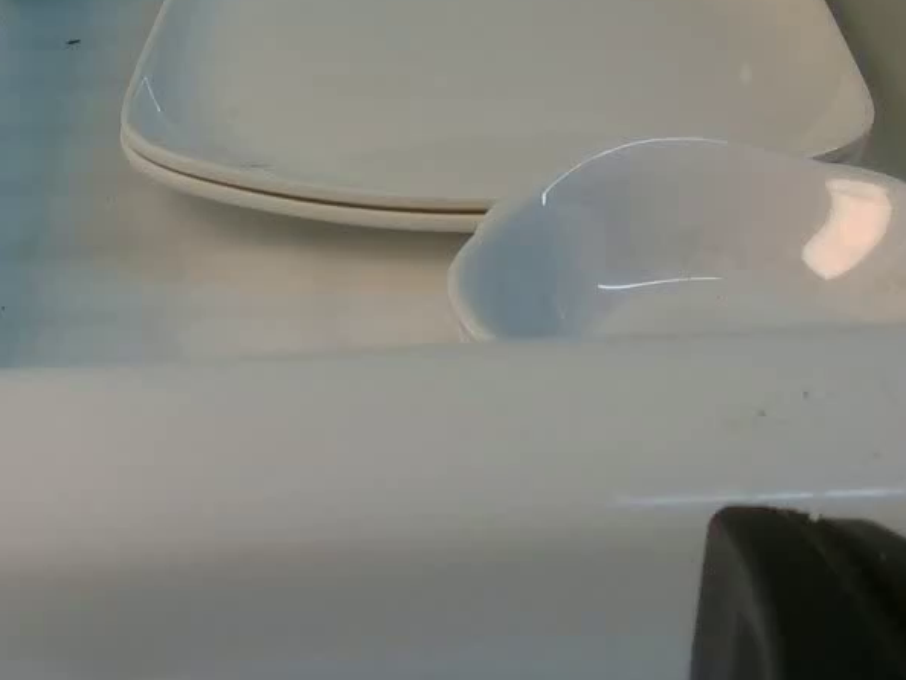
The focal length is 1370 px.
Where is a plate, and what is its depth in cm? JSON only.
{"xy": [406, 52], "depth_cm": 48.0}
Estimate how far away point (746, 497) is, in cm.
13.8
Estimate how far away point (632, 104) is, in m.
0.449
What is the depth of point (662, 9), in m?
0.498
